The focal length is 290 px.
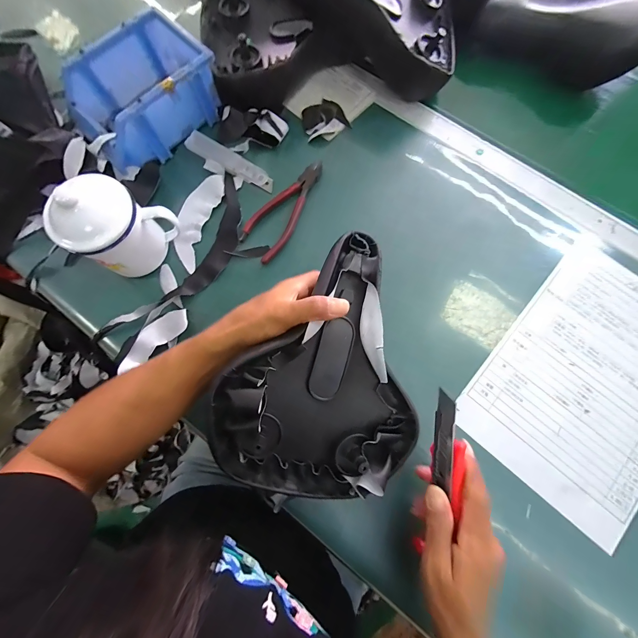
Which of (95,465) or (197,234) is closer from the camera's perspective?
(95,465)

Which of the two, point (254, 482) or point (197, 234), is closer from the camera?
point (254, 482)

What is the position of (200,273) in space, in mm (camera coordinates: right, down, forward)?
(-149, -57, 359)

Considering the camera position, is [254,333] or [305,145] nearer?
[254,333]

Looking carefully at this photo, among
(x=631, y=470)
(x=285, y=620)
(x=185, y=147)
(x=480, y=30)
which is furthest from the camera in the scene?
(x=480, y=30)

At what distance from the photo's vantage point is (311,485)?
0.885 feet

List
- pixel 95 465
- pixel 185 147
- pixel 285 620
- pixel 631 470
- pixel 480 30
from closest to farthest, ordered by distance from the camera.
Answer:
pixel 285 620, pixel 95 465, pixel 631 470, pixel 185 147, pixel 480 30

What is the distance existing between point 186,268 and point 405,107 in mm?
391

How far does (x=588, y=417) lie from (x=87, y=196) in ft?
1.880

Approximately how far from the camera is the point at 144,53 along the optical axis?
0.389 m

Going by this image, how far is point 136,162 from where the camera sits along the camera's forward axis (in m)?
0.373

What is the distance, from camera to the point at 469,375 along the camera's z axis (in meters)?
0.337

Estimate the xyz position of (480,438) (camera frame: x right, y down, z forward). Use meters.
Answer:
(0.180, 0.133, 0.319)

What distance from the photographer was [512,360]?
33.8cm

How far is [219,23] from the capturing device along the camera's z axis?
1.338 ft

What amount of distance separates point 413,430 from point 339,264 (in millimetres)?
164

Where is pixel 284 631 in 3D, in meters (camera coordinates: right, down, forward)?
(-0.023, 0.207, 0.190)

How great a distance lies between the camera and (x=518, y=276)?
0.367 m

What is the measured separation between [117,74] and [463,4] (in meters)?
0.510

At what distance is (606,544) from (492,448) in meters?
0.140

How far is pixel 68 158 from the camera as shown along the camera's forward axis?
0.359 m

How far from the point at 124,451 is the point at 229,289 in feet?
0.662

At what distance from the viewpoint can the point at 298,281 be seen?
0.281 meters
